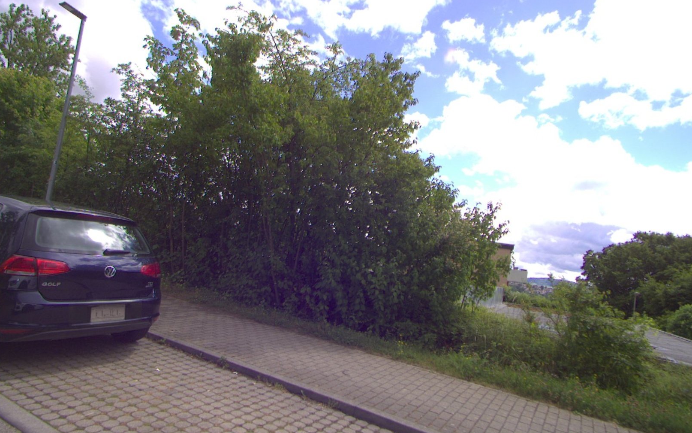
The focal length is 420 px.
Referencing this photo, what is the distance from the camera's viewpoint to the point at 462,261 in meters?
6.80

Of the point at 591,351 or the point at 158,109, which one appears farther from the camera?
the point at 158,109

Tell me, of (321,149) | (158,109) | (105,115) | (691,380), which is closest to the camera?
(691,380)

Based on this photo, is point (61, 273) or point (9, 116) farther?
point (9, 116)

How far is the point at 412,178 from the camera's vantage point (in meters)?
7.21

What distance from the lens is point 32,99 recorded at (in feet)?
42.3

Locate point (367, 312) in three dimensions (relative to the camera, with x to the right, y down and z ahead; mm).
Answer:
(361, 1573, 7166)

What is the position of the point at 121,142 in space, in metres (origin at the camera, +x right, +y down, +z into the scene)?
(-5.42, -1.72, 10.25)

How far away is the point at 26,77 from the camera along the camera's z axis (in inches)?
521

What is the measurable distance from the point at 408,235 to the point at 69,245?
4.70m

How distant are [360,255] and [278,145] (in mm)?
2349

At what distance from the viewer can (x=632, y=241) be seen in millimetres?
47214

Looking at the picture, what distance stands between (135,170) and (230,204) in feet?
8.49

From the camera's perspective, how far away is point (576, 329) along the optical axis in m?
6.05

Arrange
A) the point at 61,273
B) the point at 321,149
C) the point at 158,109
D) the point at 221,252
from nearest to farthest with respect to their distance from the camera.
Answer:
the point at 61,273 < the point at 321,149 < the point at 221,252 < the point at 158,109

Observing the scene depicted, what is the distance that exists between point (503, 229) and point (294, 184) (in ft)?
13.2

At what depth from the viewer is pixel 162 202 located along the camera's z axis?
9.62 meters

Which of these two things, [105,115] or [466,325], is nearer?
[466,325]

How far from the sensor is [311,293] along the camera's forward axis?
7251 mm

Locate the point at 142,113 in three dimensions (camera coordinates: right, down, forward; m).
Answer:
(-4.94, -2.38, 10.32)

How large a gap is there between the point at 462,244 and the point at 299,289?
9.98ft

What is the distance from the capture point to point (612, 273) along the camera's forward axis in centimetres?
4629

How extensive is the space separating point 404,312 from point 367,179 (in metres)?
2.22
